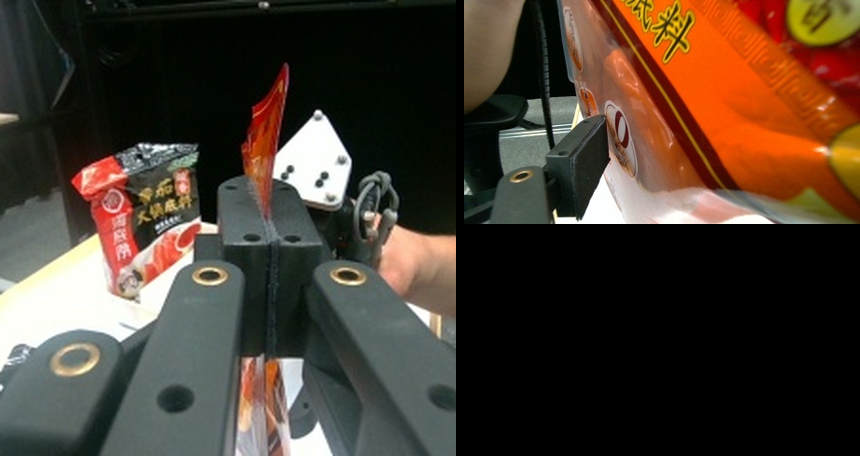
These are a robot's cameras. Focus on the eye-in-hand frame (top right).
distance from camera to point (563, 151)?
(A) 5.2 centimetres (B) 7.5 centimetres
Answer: (B) 7.5 centimetres
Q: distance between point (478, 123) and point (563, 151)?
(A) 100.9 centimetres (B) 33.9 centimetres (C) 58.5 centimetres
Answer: (B) 33.9 centimetres
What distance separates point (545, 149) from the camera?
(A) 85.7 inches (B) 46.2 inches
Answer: (B) 46.2 inches
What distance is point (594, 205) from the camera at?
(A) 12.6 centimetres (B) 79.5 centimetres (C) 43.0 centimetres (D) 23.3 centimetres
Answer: (D) 23.3 centimetres
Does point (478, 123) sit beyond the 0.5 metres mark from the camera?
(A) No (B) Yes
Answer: (A) No
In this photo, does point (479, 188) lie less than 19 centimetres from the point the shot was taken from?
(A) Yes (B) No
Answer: (B) No
